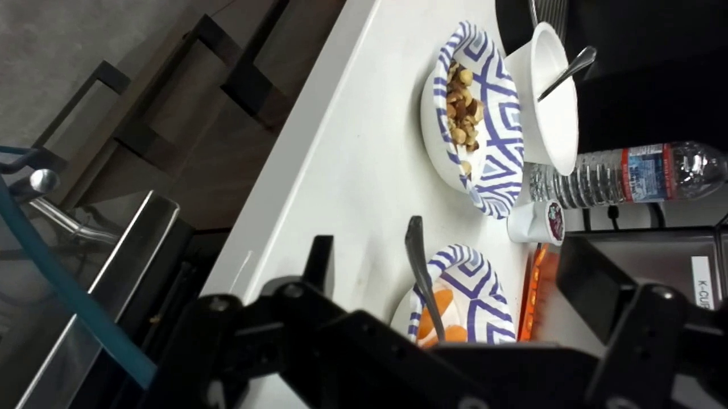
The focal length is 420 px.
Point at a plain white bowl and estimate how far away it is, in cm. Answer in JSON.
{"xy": [547, 54], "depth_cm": 44.4}
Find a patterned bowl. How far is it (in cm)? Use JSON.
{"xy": [491, 186], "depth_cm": 36.0}
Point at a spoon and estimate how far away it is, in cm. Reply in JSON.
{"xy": [584, 58], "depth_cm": 47.0}
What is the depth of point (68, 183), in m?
0.54
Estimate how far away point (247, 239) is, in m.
0.21
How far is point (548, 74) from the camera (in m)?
0.46
